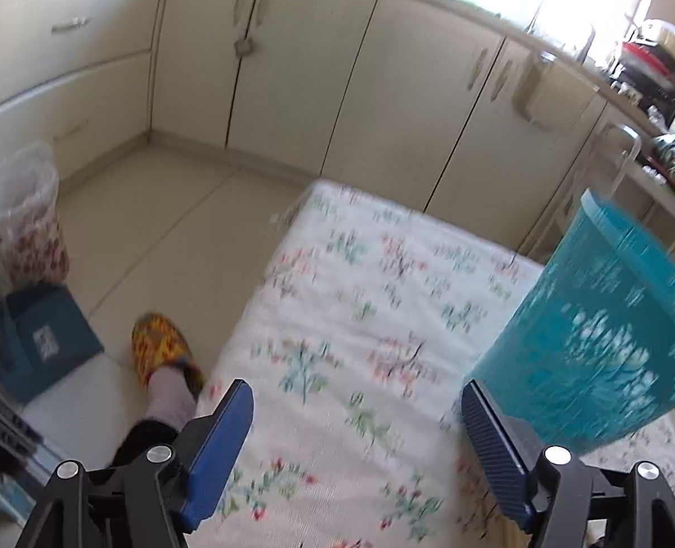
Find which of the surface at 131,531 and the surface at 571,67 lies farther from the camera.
surface at 571,67

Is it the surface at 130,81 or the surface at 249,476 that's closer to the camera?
surface at 249,476

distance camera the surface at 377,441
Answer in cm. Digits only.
18.5

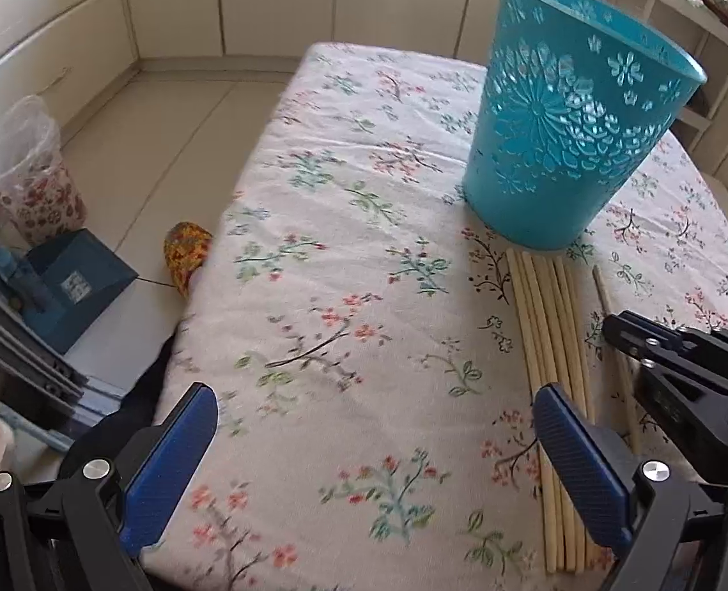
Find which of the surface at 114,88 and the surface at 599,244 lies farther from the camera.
surface at 114,88

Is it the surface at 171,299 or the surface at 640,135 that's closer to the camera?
surface at 640,135

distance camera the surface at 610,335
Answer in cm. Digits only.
21.0

